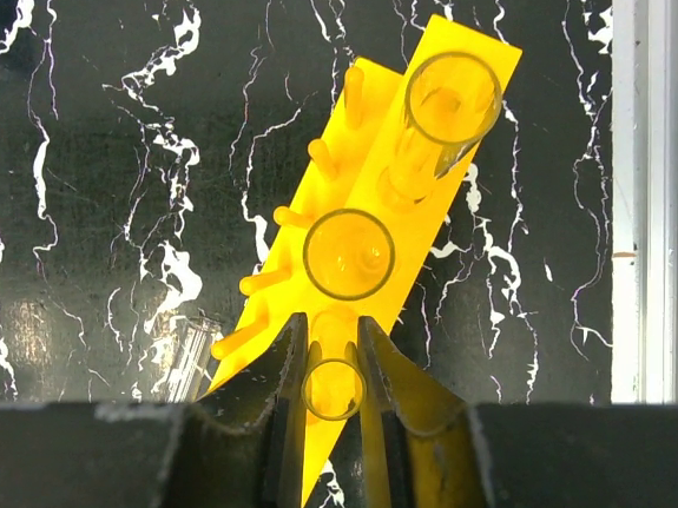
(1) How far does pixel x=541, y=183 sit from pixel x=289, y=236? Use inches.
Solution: 5.9in
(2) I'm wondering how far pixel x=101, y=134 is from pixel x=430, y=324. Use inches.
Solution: 9.2in
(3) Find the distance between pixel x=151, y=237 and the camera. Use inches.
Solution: 11.3in
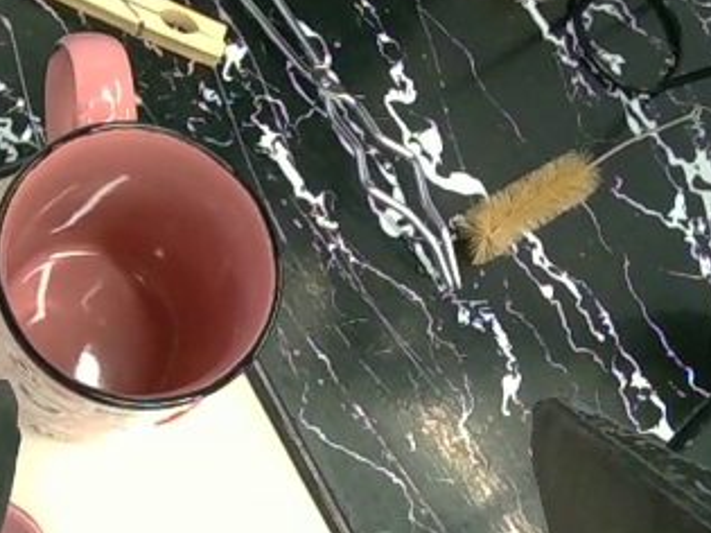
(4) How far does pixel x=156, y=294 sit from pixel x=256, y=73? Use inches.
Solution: 5.2in
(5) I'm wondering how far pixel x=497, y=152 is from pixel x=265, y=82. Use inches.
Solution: 5.2in
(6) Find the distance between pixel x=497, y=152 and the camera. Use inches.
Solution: 18.8in
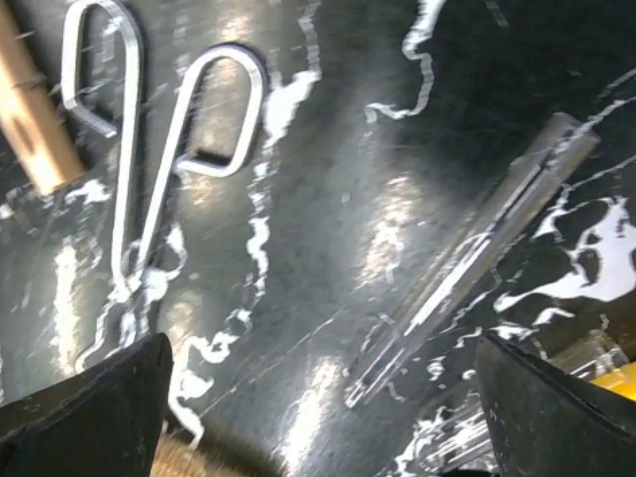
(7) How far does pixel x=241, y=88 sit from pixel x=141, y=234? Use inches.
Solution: 3.3in
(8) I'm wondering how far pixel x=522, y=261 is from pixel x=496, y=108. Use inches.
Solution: 2.2in
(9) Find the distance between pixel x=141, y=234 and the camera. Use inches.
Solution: 9.2in
